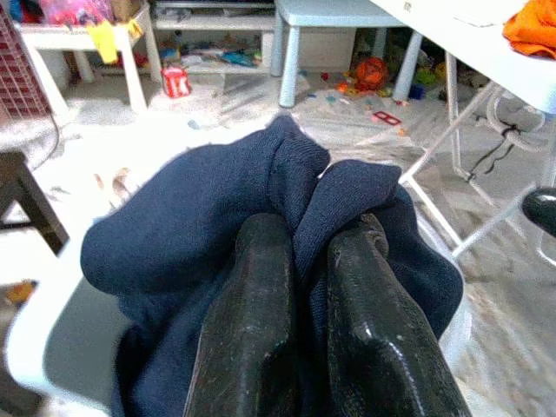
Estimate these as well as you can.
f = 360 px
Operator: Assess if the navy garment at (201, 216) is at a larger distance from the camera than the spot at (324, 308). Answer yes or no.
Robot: Yes.
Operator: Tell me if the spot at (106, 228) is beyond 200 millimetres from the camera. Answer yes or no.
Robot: No.
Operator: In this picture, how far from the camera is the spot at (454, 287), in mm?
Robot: That's 117 millimetres.
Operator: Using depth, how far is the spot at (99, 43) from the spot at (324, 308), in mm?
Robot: 1680 millimetres or so.
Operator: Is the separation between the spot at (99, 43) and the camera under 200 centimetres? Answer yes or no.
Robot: Yes.
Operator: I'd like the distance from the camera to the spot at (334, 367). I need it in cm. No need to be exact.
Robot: I'd say 7 centimetres.
